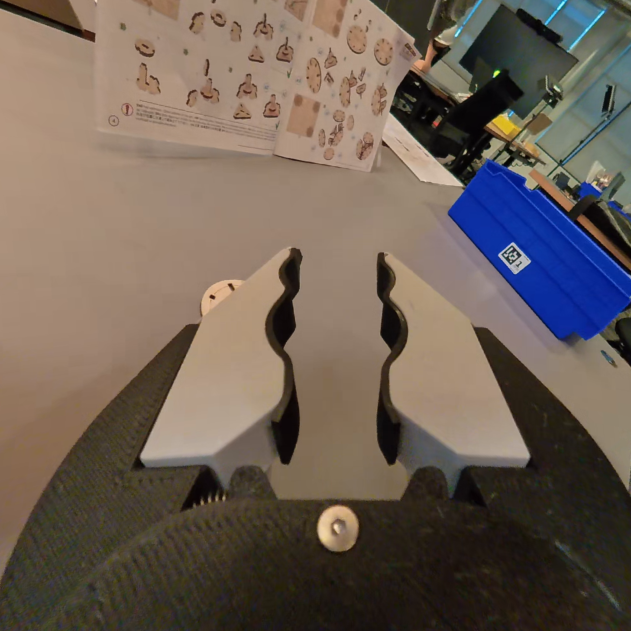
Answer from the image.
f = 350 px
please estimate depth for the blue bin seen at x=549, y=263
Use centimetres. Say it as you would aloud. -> forty-six centimetres
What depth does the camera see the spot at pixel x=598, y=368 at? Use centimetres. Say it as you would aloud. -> forty-nine centimetres
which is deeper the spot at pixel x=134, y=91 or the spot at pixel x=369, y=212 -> the spot at pixel x=369, y=212
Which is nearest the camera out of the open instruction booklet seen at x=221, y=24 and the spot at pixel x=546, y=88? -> the open instruction booklet seen at x=221, y=24
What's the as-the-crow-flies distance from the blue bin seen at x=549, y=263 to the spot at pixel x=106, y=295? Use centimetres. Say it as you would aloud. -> fifty-two centimetres
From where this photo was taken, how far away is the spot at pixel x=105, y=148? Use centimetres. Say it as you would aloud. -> twenty-four centimetres
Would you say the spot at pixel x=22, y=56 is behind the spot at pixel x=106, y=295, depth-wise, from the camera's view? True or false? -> true
